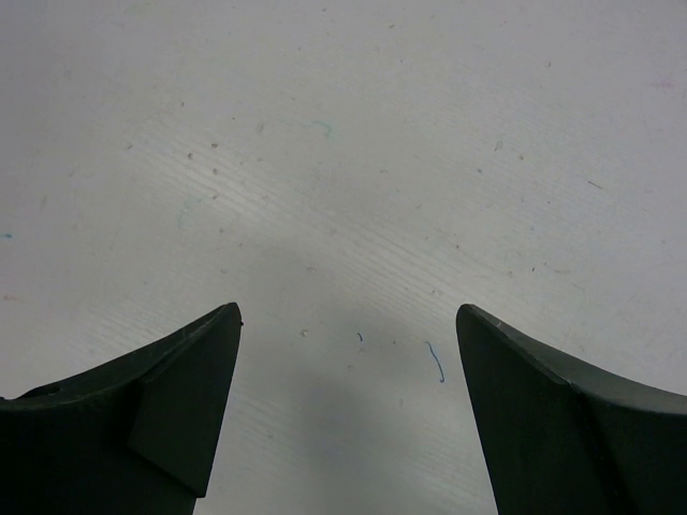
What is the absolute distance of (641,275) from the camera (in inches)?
9.69

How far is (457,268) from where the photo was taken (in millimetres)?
243

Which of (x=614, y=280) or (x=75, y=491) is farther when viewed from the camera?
(x=614, y=280)

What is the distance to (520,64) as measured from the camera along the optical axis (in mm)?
263

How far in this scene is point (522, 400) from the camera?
0.306ft

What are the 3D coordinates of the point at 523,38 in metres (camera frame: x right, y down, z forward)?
(0.109, -0.144, 0.265)

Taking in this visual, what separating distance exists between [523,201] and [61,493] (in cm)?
24.8

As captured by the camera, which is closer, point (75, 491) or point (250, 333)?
point (75, 491)

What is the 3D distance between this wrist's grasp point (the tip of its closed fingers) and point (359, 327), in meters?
0.090

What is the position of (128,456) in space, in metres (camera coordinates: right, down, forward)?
(-0.040, 0.034, 0.075)

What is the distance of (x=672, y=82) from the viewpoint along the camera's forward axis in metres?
0.264

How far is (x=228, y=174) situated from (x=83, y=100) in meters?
0.100

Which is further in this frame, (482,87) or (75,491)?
(482,87)

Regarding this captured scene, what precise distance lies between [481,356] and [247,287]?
0.151 m

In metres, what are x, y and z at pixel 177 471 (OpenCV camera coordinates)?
(-0.040, 0.047, 0.096)

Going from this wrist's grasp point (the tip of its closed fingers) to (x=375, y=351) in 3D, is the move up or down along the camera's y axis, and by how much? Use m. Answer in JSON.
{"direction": "down", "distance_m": 0.031}

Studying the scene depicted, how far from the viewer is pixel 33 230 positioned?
0.785ft

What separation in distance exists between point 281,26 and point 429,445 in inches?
10.41

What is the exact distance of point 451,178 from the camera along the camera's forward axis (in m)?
0.251

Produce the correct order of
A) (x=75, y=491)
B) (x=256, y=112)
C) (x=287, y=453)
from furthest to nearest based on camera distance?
(x=256, y=112), (x=287, y=453), (x=75, y=491)

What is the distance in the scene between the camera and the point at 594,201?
9.91 inches

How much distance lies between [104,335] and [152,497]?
0.580 ft

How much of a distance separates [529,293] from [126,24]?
0.294m

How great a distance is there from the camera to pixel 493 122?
25.7 centimetres

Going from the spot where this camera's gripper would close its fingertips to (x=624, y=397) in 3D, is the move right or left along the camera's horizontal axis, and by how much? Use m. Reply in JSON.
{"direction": "right", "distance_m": 0.046}

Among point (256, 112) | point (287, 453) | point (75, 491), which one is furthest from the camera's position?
point (256, 112)

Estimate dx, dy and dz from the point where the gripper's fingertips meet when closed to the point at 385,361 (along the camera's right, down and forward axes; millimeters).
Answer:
(20, 36, 86)
